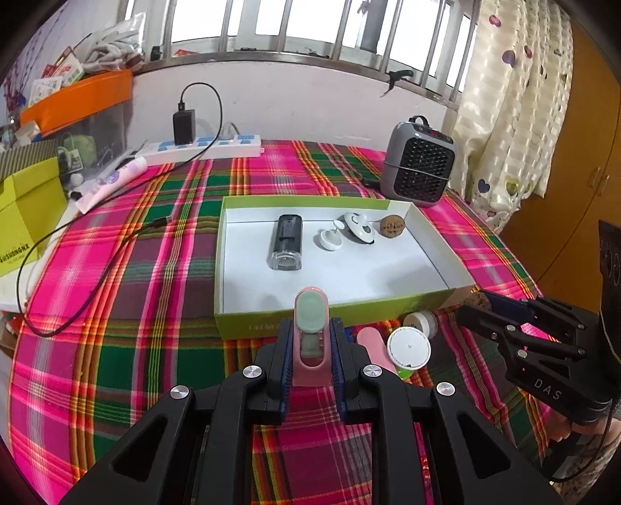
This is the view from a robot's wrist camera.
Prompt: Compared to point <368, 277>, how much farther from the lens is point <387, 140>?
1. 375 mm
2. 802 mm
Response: 1. 375 mm

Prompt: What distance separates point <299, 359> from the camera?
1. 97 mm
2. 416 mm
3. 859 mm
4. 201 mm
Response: 1. 97 mm

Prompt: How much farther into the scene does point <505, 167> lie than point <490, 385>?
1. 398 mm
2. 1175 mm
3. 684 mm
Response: 1. 398 mm

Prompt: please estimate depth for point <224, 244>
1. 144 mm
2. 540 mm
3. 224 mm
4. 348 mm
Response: 3. 224 mm

